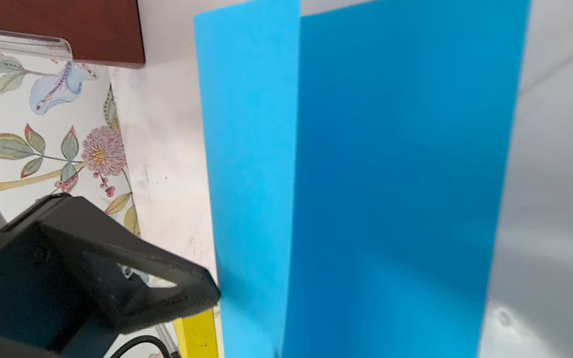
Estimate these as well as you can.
Estimate the true distance between the point at (454, 225) and the point at (422, 236). Give it in centimetres. Answer in a sentence. The 3D distance between the point at (454, 225) and the point at (422, 236) comes to 1.1 cm.
How far away from the viewer does the point at (422, 236) sit (centimetres)? Answer in a sentence. The photo places the point at (422, 236) at a depth of 10.4 cm.
Do you think the point at (32, 253) or the point at (414, 337) is closer to the camera? Answer in a sentence. Looking at the point at (32, 253) and the point at (414, 337), the camera sits closer to the point at (414, 337).
Give me the range from the camera to the point at (98, 56). Give it in centimetres. Answer in a sentence. The z-distance from the camera to the point at (98, 56) is 33.0 cm.
How far off is the point at (32, 253) from the point at (414, 337) (centimetres)? Answer in a sentence. The actual distance between the point at (414, 337) and the point at (32, 253) is close to 15.1 cm.
